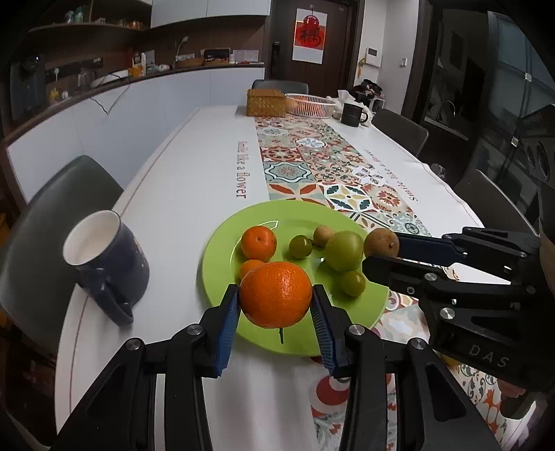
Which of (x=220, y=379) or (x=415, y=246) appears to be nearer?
(x=415, y=246)

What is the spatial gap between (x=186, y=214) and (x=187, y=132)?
1.464 feet

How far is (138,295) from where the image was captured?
0.196 m

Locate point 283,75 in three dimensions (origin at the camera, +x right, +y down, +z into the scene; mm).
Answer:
(93, -1699, 1784)

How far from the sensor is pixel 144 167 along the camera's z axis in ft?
1.383

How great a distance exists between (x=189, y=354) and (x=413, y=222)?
1.343ft

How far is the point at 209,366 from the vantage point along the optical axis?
6.1cm

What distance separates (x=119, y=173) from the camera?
0.908m

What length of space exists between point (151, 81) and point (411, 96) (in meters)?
2.132

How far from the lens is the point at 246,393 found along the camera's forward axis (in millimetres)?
150

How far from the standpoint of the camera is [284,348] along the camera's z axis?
0.167 m

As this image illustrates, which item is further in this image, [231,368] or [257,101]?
[257,101]

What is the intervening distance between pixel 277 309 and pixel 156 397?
0.538ft

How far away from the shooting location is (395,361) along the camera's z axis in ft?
0.197

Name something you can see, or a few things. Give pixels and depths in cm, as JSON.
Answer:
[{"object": "green apple", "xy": [344, 250], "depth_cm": 21.9}, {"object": "green plate", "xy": [222, 250], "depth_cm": 24.2}]

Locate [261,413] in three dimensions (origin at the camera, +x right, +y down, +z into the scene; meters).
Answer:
(-0.012, 0.153, 0.137)

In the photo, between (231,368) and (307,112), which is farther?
(307,112)

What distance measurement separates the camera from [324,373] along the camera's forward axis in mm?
166
